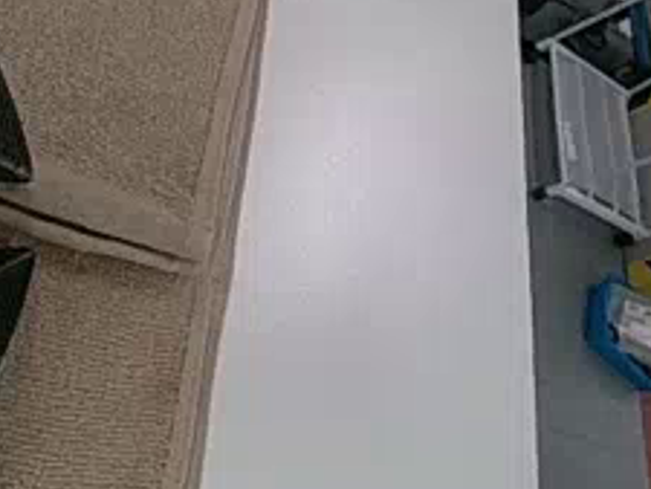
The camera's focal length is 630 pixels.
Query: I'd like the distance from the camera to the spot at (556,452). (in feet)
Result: I'd estimate 5.4 feet.
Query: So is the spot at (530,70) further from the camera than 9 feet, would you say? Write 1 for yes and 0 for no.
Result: 0
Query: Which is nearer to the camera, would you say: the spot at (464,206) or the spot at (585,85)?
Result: Should be the spot at (464,206).
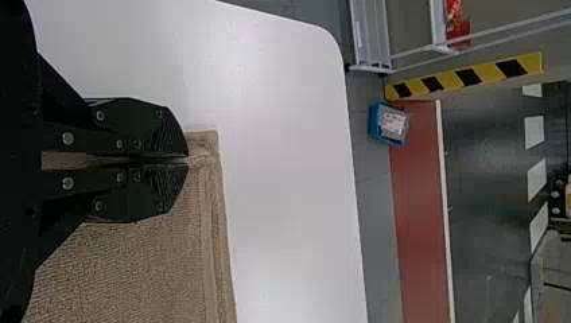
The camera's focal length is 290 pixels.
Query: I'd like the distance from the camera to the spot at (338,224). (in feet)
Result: I'd estimate 1.1 feet.
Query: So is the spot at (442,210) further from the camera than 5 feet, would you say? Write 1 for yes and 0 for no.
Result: 1
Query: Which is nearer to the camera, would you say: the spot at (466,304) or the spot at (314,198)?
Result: Should be the spot at (314,198).
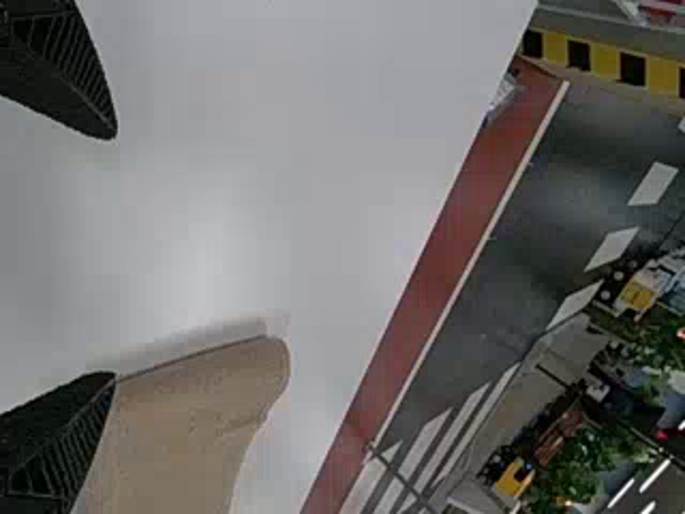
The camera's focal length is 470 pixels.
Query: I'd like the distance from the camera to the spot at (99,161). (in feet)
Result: I'd estimate 0.7 feet.
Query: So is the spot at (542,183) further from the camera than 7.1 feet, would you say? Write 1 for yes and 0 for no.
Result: 1
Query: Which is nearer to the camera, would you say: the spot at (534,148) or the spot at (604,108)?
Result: Should be the spot at (534,148).
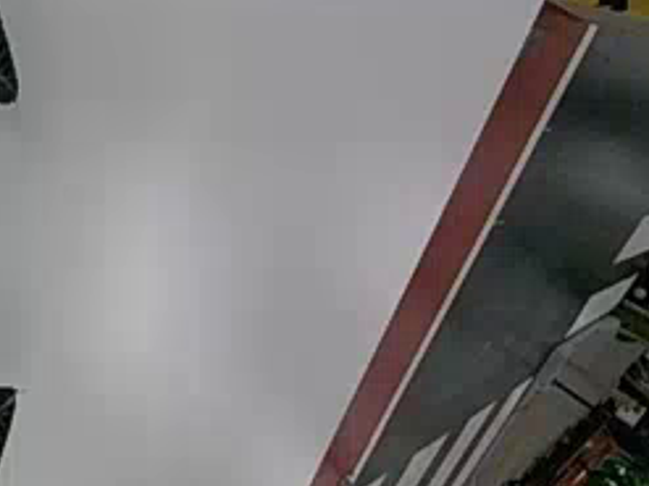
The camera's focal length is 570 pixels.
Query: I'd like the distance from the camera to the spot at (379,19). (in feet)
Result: I'd estimate 1.1 feet.
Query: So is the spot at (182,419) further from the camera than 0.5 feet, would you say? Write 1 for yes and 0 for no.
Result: 1
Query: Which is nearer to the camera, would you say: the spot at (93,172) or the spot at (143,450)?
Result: Should be the spot at (93,172).
